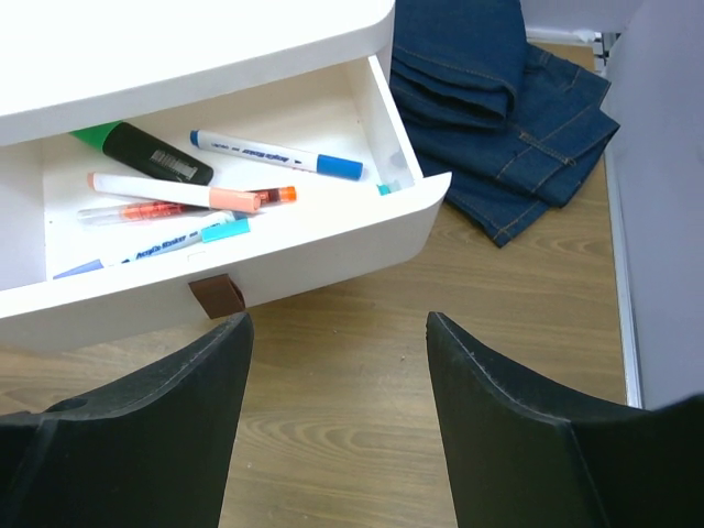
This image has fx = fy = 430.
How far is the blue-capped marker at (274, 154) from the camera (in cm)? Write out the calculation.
Physical size ≈ 12.2 cm
Endpoints: (190, 137), (362, 172)
Size in the image = √((362 − 190)² + (172 − 137)²) = 176 px
Depth = focal length × physical size ÷ size in the image = 430 × 12.2 ÷ 176 = 29.8 cm
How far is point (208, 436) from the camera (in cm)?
10.5
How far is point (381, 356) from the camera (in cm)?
41.3
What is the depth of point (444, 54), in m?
0.471
